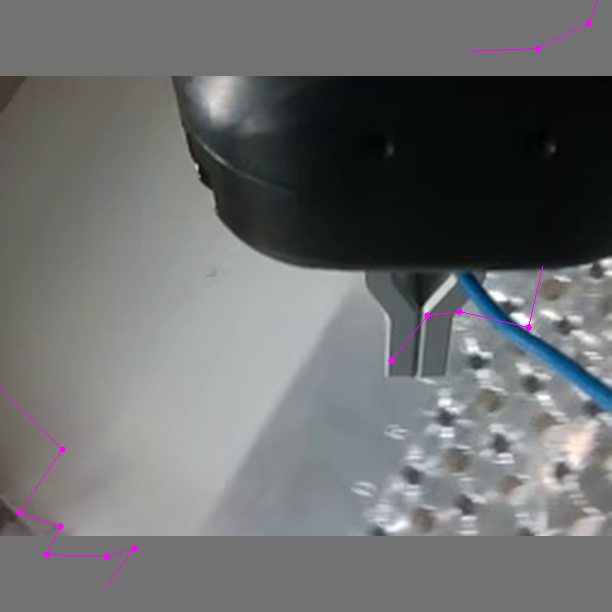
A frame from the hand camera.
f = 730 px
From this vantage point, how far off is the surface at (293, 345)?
1176 mm.

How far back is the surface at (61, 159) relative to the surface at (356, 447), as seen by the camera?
1645 mm.

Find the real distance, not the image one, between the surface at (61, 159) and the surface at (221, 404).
966 mm.

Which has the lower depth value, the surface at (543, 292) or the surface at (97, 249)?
The surface at (543, 292).

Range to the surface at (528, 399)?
209 mm.

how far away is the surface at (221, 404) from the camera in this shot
1203 mm.

